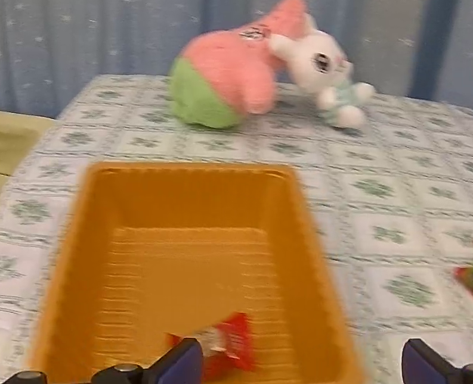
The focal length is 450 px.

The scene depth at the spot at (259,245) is 45.0 cm.
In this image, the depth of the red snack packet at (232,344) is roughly 30.5 cm.
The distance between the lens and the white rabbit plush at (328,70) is 63.7 cm.
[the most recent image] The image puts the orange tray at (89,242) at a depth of 37.8 cm.
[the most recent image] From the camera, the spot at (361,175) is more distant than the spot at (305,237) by 20.4 cm.
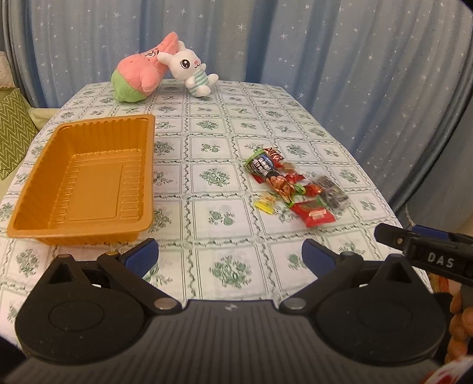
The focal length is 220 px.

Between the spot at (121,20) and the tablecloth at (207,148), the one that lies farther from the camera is the spot at (121,20).
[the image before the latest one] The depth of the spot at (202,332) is 31.8 cm.
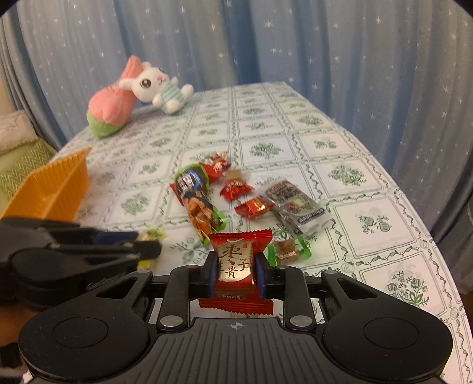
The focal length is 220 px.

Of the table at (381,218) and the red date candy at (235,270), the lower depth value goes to the red date candy.
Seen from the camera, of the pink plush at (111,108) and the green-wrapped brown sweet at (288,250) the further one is the pink plush.
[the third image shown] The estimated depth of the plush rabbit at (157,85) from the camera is 49.5 cm.
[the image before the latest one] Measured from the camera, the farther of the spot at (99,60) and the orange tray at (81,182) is the spot at (99,60).
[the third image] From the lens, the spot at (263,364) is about 4.2 cm away.
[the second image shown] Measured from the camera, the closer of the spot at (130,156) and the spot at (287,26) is the spot at (130,156).
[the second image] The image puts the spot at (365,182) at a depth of 44.5 cm.
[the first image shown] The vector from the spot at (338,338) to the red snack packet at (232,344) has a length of 7.7 cm.
